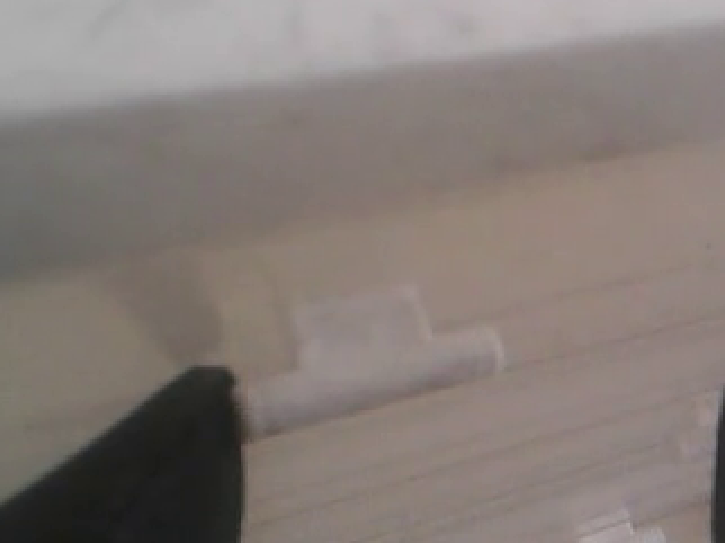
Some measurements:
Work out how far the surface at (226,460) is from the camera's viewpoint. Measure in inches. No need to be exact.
5 inches.

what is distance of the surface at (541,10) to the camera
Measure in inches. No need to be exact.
I'd say 3 inches.

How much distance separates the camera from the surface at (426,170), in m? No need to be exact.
Looks like 0.08 metres.

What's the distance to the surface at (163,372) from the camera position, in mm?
I'd estimate 119 millimetres.

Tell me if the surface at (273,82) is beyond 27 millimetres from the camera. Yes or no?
Yes

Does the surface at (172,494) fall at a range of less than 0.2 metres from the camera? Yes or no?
Yes

